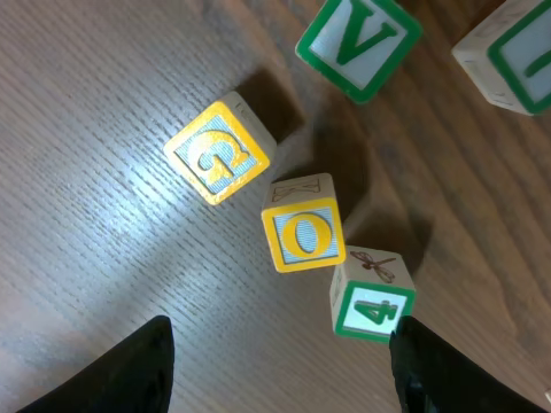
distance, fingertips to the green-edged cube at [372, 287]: 7.3 centimeters
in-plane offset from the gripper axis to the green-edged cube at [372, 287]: right by 4.0 centimeters, down by 2.7 centimeters
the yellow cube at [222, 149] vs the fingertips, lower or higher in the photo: higher
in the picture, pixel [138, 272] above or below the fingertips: above
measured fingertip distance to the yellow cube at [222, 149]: 7.2 centimeters
